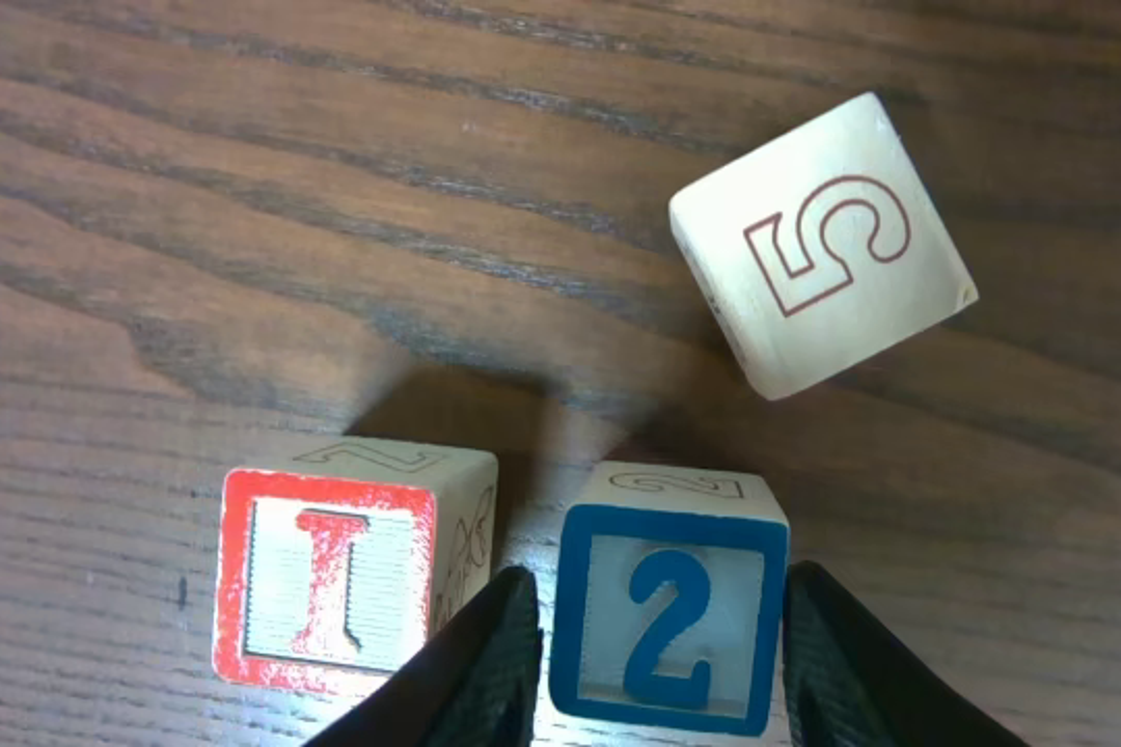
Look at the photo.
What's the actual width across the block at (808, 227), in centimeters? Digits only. 3.0
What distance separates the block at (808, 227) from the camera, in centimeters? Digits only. 8.4
